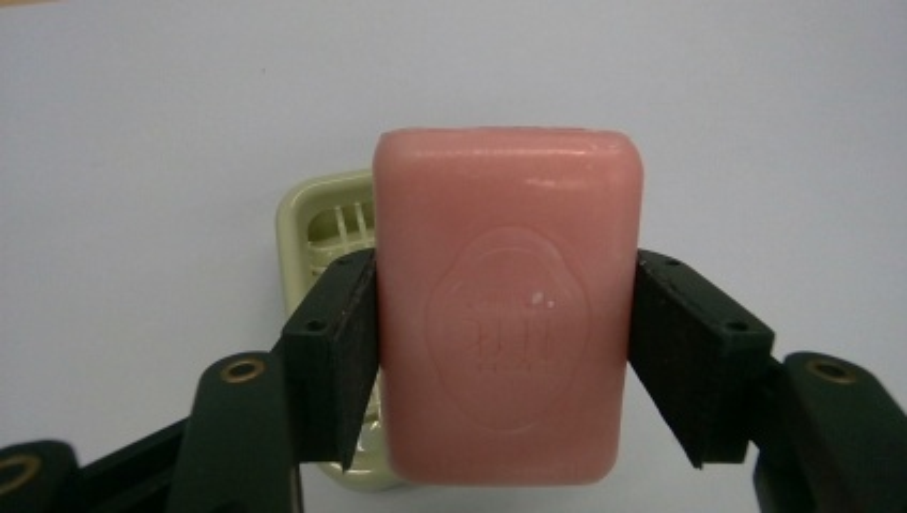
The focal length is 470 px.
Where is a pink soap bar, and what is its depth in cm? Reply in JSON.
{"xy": [508, 201], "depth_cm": 8.2}
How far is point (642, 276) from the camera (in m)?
0.088
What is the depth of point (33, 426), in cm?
17.4
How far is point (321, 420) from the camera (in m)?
0.070
